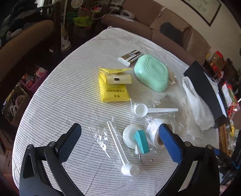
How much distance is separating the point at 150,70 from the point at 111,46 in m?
0.19

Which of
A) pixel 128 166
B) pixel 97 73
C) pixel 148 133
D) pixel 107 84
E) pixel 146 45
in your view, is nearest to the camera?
pixel 128 166

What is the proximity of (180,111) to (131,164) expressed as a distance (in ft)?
0.56

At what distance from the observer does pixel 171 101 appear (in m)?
0.23

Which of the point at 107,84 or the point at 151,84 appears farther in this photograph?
the point at 151,84

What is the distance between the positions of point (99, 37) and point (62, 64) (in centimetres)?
23.0

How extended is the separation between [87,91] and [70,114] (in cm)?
6.3

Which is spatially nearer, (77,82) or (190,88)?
(77,82)

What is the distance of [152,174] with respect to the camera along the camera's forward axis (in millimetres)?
137

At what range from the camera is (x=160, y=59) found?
41.2cm

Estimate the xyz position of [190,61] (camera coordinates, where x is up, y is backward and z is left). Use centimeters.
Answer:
(48.6, -90.6, -93.8)

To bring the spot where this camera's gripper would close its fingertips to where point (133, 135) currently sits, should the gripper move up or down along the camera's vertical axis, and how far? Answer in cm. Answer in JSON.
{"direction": "down", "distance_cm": 3.4}

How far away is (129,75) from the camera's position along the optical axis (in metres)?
0.20

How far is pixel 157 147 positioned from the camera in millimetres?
146

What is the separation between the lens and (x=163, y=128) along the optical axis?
0.10m

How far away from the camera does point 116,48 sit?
331mm

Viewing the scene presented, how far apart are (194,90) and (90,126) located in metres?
0.34

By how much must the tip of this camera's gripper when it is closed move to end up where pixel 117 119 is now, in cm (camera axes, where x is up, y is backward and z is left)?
(-0.7, -5.3, 0.5)

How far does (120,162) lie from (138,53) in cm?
36.9

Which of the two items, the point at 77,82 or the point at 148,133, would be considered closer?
the point at 148,133

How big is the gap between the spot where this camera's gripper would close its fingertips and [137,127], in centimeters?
6.0

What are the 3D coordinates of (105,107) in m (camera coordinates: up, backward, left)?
(-0.019, -0.188, 0.030)

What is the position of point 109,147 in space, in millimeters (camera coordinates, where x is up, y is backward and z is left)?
(-87, -149, 18)

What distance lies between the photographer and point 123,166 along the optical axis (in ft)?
0.44

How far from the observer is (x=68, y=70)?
8.21 inches

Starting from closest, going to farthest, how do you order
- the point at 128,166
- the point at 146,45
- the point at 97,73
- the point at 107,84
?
the point at 128,166
the point at 107,84
the point at 97,73
the point at 146,45

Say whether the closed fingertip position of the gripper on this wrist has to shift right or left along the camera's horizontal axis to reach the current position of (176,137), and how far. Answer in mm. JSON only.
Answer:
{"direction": "right", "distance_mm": 57}
